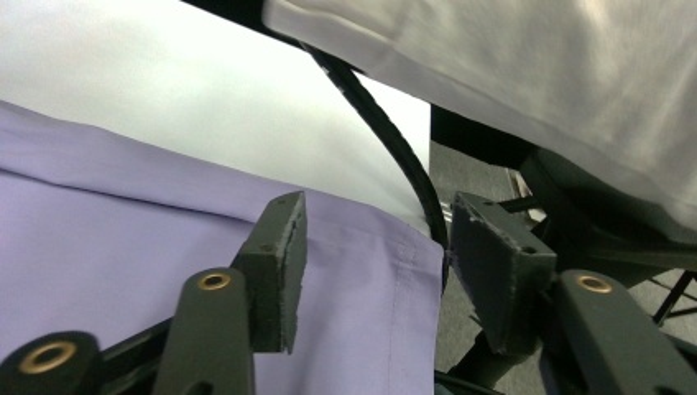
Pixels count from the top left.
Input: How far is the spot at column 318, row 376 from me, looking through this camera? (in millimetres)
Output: 142 millimetres
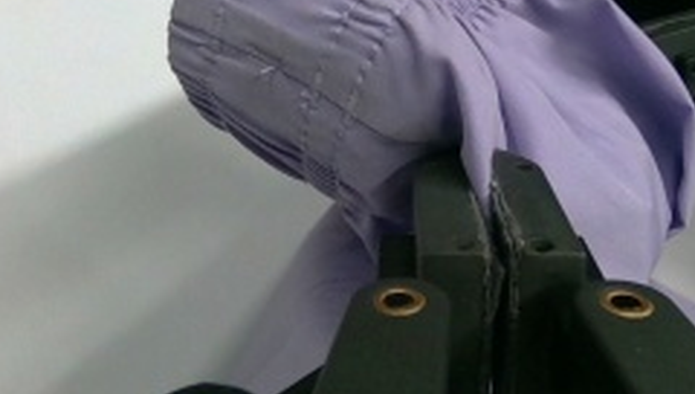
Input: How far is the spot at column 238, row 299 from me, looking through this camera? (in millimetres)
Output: 195 millimetres
